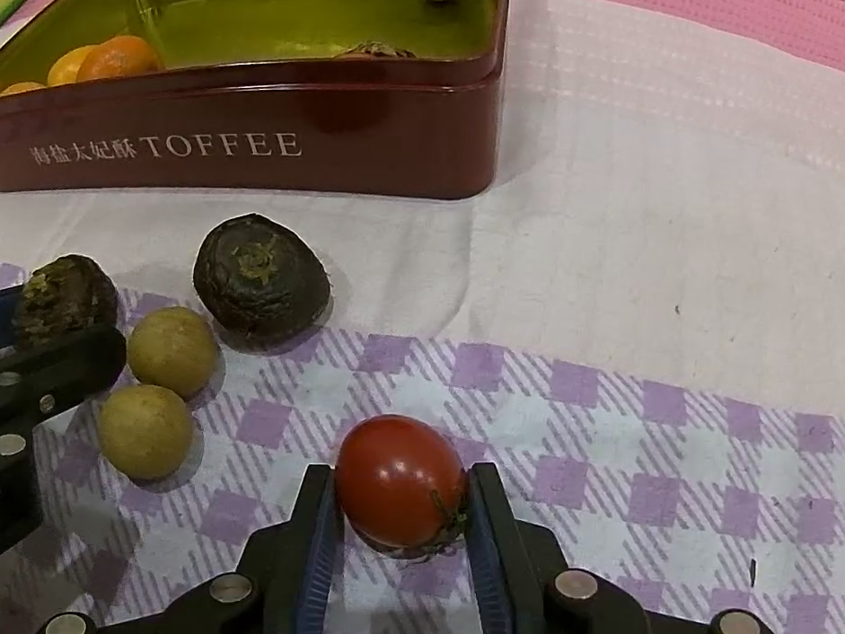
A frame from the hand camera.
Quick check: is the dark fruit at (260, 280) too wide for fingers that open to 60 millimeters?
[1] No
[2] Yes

[1]

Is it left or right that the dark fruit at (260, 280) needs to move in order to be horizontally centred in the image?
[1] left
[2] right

[2]

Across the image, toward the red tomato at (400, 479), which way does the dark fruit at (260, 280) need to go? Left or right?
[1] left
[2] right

[2]

